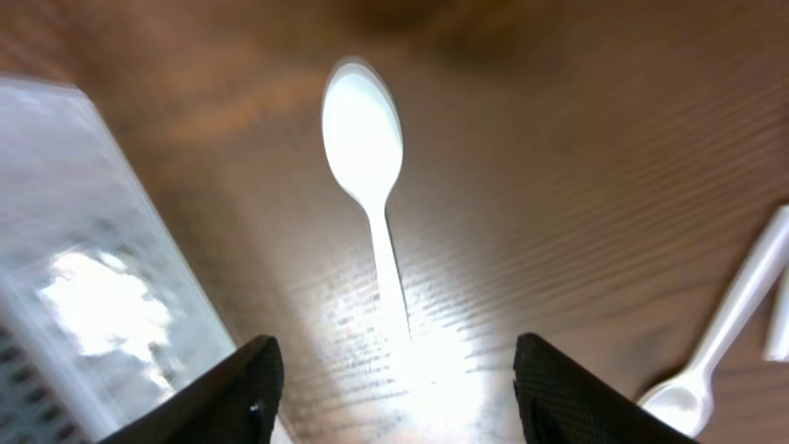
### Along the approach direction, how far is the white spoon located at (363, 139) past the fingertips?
12.3 cm

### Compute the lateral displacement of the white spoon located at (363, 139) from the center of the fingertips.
left 1.4 cm

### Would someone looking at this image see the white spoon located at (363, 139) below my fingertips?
no

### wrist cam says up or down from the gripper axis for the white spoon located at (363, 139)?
up

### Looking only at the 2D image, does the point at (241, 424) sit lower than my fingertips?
yes

